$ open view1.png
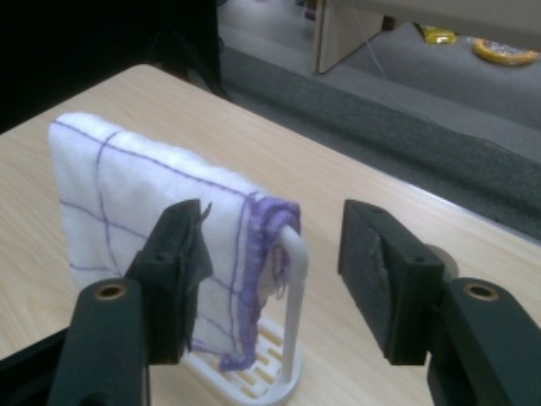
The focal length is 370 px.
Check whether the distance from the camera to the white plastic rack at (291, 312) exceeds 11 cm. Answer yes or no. Yes
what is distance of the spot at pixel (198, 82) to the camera 160.4 cm
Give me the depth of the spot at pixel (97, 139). 17.0 cm
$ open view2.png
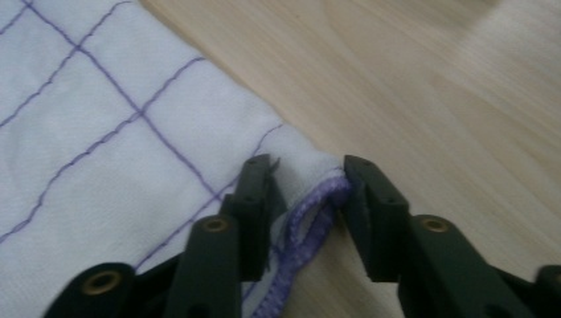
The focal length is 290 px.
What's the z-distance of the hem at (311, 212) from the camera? 8.5 cm
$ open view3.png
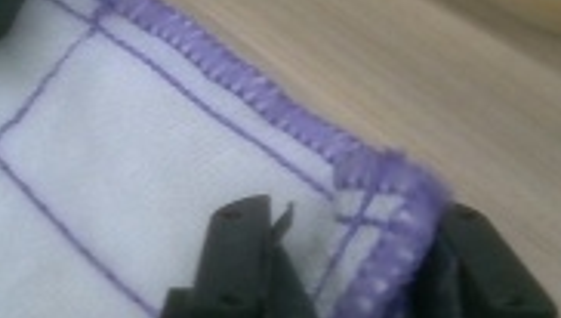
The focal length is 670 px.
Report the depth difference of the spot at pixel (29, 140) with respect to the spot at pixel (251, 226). 4.3 cm
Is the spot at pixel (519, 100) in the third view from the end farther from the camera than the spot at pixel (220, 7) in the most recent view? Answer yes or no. Yes
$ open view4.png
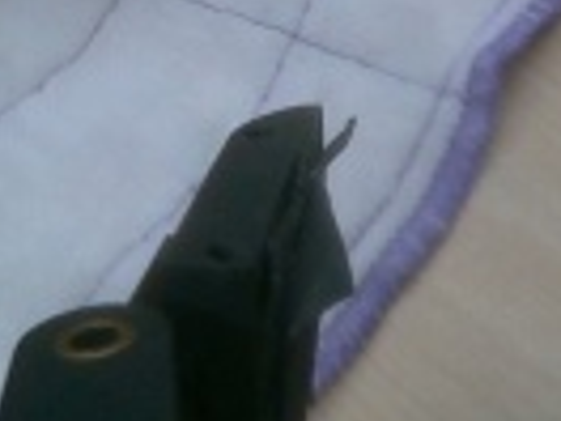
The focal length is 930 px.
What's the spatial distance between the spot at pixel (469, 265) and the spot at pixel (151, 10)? 9.1 cm
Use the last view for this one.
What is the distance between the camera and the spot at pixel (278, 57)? 19.0 cm
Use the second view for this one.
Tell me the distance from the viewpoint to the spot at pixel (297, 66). 13.9 cm
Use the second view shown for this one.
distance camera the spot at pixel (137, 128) 10.6 cm
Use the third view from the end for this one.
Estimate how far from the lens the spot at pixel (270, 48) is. 14.3 cm
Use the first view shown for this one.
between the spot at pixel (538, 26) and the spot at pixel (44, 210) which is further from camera The spot at pixel (538, 26)
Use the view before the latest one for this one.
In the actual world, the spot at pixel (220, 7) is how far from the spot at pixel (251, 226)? 6.6 cm
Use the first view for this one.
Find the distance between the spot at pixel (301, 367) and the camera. 29.4 cm
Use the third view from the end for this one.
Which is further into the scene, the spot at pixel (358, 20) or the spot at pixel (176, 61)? The spot at pixel (358, 20)
